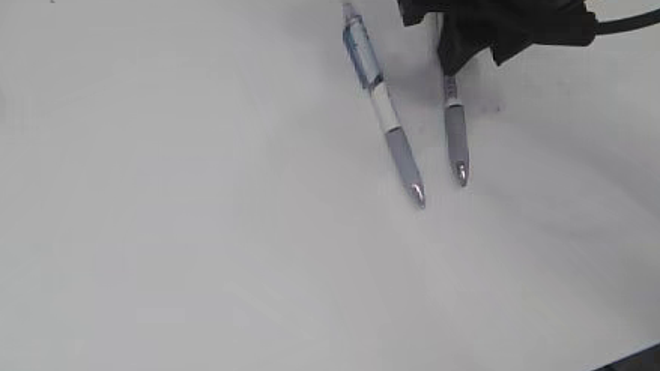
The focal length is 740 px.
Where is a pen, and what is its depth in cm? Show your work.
Location: (355, 30)
Edge pixels: (342, 3), (419, 206)
Size in pixels = sqrt((419 - 342)**2 + (206 - 3)**2) = 217 px
Actual size ~ 14.8 cm
Distance = focal length * actual size / size in pixels = 740 * 14.8 / 217 = 50.5 cm
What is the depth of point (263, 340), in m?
0.434
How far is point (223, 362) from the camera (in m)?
0.426
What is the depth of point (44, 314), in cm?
41.3
